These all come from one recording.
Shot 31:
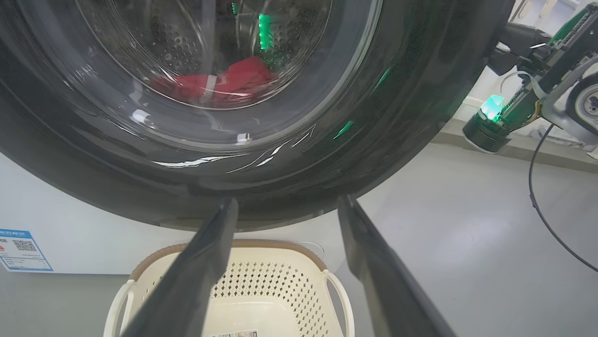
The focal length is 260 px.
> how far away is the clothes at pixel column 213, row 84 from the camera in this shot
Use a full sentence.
The clothes at pixel column 213, row 84 have a depth from the camera of 33.3 centimeters.
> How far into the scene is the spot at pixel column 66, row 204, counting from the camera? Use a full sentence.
The estimated depth of the spot at pixel column 66, row 204 from the camera is 30.9 centimeters.
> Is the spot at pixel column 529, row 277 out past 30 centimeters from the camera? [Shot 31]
yes
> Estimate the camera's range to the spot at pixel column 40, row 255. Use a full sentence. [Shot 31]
Relative to the camera, the spot at pixel column 40, row 255 sits at a depth of 36.3 centimeters.
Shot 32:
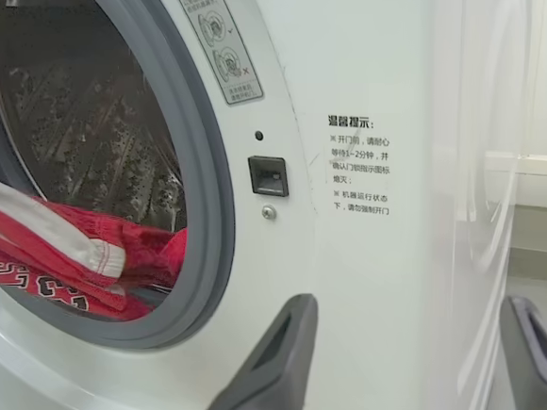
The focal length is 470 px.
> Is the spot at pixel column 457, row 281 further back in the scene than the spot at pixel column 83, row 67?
no
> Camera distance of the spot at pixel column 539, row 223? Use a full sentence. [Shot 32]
The distance between the camera and the spot at pixel column 539, row 223 comes out to 93.0 centimeters.
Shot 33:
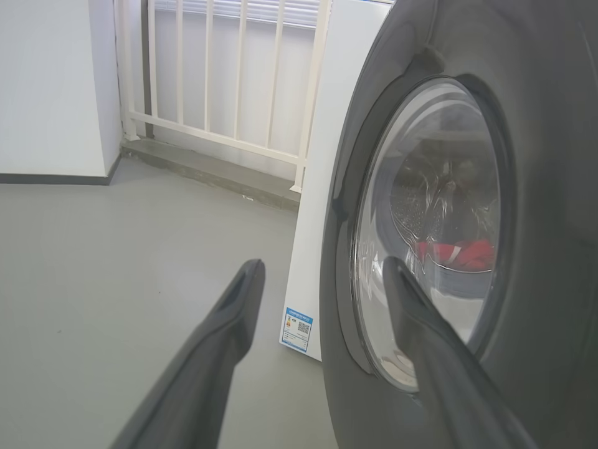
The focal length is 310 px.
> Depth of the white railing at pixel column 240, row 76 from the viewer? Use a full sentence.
Seen from the camera, the white railing at pixel column 240, row 76 lies at a depth of 143.3 centimeters.
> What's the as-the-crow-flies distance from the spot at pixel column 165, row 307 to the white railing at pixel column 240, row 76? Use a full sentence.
The real-world distance between the spot at pixel column 165, row 307 and the white railing at pixel column 240, row 76 is approximately 109.9 centimeters.
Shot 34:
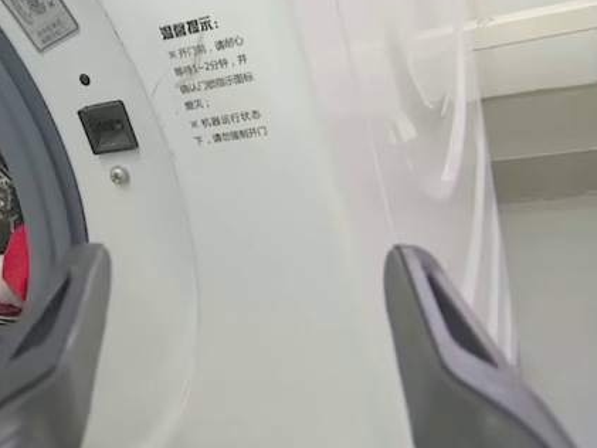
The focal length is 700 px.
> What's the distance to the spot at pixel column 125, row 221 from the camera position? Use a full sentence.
Looking through the camera, the spot at pixel column 125, row 221 is about 30.1 centimeters away.
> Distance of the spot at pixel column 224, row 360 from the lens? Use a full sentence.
The distance between the lens and the spot at pixel column 224, row 360 is 30.3 centimeters.
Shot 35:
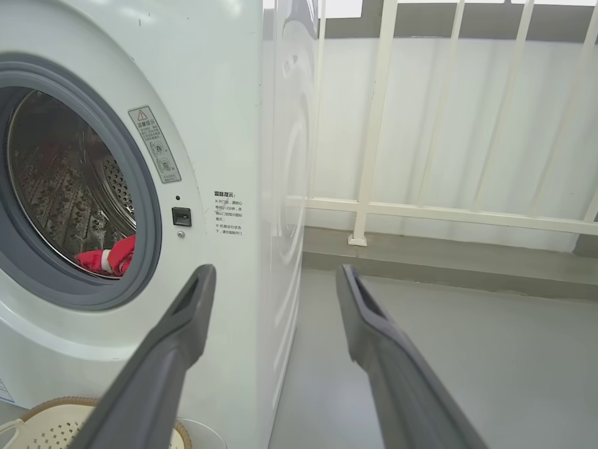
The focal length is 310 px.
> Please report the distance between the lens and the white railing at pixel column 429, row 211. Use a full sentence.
The white railing at pixel column 429, row 211 lies at roughly 109.3 centimeters from the camera.
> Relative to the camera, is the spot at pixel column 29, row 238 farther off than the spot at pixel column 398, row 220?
no
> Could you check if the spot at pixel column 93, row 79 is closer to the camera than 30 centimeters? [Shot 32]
no
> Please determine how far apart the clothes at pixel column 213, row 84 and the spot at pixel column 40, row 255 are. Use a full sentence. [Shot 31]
As the crow flies, the clothes at pixel column 213, row 84 to the spot at pixel column 40, row 255 is 37.5 centimeters.
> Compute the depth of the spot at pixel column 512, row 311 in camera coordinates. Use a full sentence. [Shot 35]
In camera coordinates, the spot at pixel column 512, row 311 has a depth of 97.8 centimeters.
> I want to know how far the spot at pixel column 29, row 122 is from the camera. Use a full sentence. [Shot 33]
From the lens, the spot at pixel column 29, row 122 is about 137.7 centimeters away.
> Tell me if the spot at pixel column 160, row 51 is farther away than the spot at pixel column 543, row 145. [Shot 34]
no
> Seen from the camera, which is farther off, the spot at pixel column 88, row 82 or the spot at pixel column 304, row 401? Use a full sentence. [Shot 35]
Comparing the spot at pixel column 304, row 401 and the spot at pixel column 88, row 82, the more distant object is the spot at pixel column 304, row 401.
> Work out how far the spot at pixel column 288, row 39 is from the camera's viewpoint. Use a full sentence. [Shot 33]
From the lens, the spot at pixel column 288, row 39 is about 126.3 centimeters away.
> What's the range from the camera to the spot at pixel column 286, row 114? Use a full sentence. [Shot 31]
The camera depth at the spot at pixel column 286, row 114 is 31.8 centimeters.
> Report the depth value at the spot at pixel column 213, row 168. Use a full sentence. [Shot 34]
Measured from the camera, the spot at pixel column 213, row 168 is 25.1 centimeters away.
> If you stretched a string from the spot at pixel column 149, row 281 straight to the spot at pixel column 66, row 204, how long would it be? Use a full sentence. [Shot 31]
The direct distance between the spot at pixel column 149, row 281 and the spot at pixel column 66, row 204 works out to 14.8 centimeters.
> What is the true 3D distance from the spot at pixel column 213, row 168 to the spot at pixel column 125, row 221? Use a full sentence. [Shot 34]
The real-world distance between the spot at pixel column 213, row 168 and the spot at pixel column 125, row 221 is approximately 7.1 centimeters.
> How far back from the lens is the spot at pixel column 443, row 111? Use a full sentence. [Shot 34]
The camera depth at the spot at pixel column 443, row 111 is 43.4 centimeters.
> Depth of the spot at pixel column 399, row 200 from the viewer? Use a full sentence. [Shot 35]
The range from the camera to the spot at pixel column 399, row 200 is 114.9 centimeters.
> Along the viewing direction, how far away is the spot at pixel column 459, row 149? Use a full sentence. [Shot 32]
Along the camera's viewing axis, the spot at pixel column 459, row 149 is 21.9 centimeters out.
